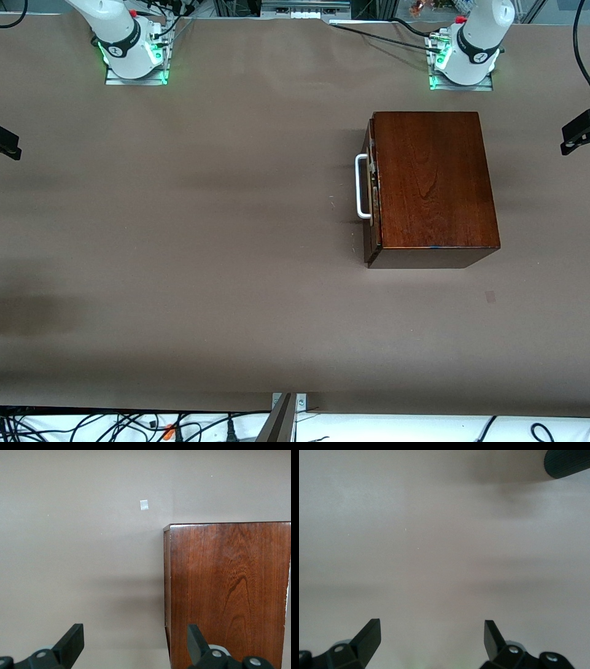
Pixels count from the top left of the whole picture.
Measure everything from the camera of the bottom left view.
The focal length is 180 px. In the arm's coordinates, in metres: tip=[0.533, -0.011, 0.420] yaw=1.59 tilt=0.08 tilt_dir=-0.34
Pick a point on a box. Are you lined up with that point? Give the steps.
Box: pixel (227, 596)
Where the gripper would land: (147, 559)
Gap right in the image ≈ 0.179 m
Gap up in the image ≈ -0.050 m
Image right, in the arm's axes = (cos(yaw), sin(yaw)) = (cos(1.59), sin(1.59)) = (-0.019, 1.000)
Image up, in the arm's axes = (-sin(yaw), cos(yaw)) = (-1.000, -0.019)
Move = gap right × image right + gap up × image up = 0.179 × (-0.019, 1.000) + (-0.050) × (-1.000, -0.019) = (0.047, 0.180) m
New position = tip + move = (0.533, -0.011) + (0.047, 0.180) = (0.580, 0.169) m
Length of the move = √(0.047² + 0.180²) = 0.186 m
Lined up (within 0.02 m)? 0.186 ≥ 0.02, so no
